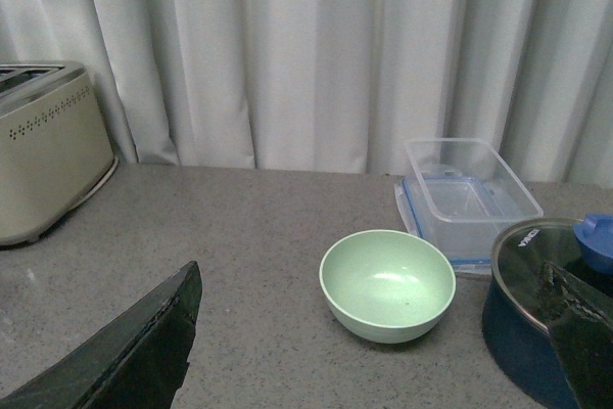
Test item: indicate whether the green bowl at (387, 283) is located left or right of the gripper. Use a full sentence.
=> The lateral correction needed for the green bowl at (387, 283) is to the right.
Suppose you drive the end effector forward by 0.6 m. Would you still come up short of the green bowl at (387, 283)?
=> No.
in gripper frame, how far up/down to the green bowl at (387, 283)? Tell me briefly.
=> Move the gripper 0.255 m down.
